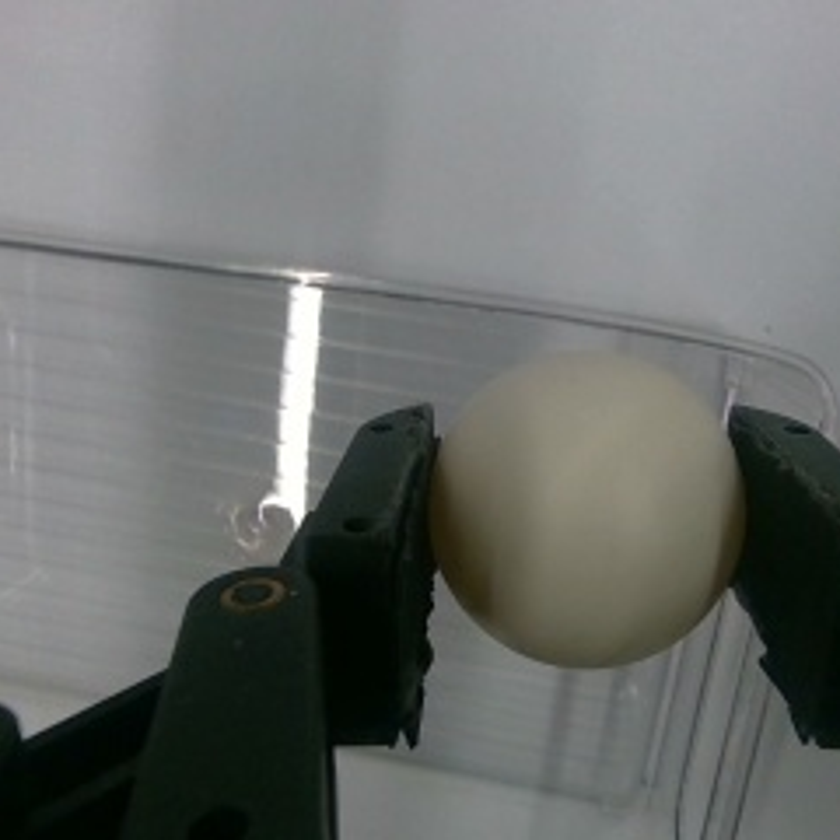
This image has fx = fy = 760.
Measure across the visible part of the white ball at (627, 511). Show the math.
Actual size ≈ 3.5 cm
Edges: (432, 511), (743, 511)
Size in the image = 743 - 432 = 311 px
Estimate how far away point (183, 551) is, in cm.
23.0
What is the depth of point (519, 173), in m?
0.194
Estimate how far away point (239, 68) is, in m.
0.196
